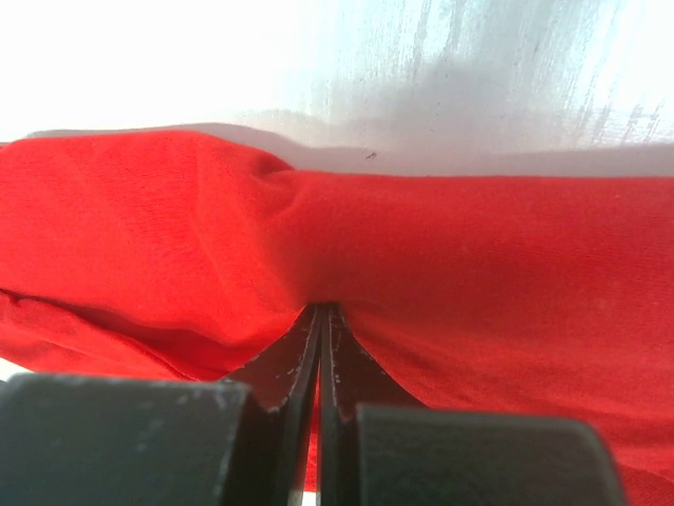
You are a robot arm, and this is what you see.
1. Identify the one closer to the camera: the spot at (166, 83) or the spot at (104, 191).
The spot at (166, 83).
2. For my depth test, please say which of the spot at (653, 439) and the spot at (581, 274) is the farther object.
The spot at (653, 439).
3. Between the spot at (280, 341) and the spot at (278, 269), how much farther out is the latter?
0.024 m.
